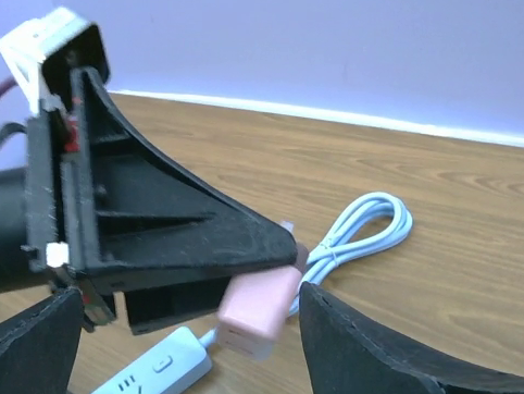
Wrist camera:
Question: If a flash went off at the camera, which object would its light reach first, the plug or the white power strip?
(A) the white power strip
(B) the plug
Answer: B

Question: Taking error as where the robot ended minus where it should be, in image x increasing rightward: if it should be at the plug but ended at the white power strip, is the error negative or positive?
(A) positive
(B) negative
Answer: B

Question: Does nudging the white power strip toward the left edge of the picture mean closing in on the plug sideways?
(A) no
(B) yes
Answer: A

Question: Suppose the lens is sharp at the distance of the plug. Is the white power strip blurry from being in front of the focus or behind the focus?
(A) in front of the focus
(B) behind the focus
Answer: B

